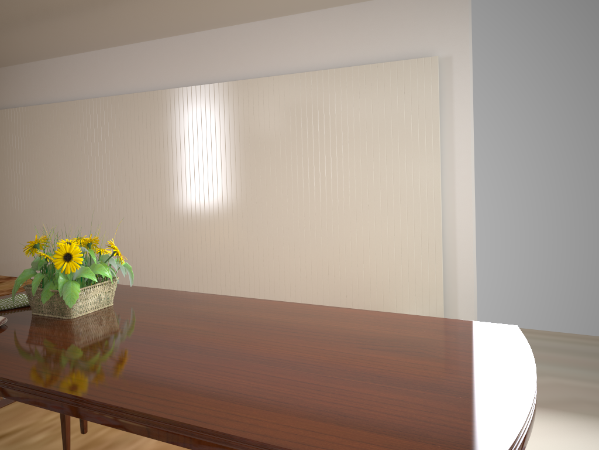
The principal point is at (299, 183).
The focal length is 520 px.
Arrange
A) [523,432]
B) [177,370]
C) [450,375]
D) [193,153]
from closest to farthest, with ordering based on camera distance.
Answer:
[523,432] < [450,375] < [177,370] < [193,153]

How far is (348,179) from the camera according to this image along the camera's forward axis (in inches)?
161

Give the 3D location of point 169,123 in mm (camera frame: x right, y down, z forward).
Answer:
(-1223, -562, 4880)

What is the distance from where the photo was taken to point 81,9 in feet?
13.2

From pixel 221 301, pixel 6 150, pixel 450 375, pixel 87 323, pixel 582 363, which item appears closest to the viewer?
pixel 450 375

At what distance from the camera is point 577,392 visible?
2.61 meters

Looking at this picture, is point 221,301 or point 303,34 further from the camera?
point 303,34

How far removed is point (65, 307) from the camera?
4.87 ft

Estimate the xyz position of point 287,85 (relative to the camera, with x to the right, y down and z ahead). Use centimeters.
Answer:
(-10, -81, 430)

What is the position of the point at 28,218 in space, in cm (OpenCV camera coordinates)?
(-307, 39, 587)

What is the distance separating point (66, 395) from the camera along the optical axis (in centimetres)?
97

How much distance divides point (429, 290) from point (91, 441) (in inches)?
97.0

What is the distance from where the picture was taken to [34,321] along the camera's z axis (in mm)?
1454

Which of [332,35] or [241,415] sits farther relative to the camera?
[332,35]

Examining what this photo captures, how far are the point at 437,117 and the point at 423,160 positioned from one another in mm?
329

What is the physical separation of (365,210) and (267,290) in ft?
3.77

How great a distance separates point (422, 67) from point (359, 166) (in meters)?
0.87

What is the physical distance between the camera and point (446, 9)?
3761mm

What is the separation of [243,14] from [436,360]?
3742mm

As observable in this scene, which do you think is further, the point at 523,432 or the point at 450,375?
the point at 450,375

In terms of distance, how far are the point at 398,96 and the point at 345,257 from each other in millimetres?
1321

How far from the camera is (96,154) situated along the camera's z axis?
210 inches

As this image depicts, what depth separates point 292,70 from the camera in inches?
171
